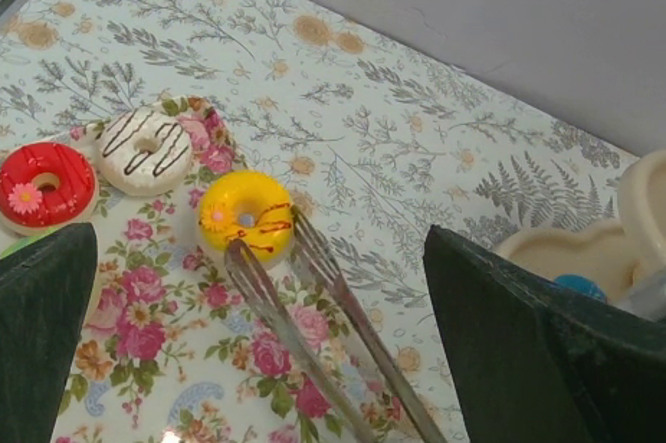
Query: Suppose the picture is mirrored left-to-right. Is the red donut located at (45, 187) then to the left or right of the yellow donut located at (238, 196)?
Result: Right.
Query: If a crop box centered on the red donut located at (45, 187) were slid until it was centered on the yellow donut located at (238, 196), would it slide left or right?
Result: Right.
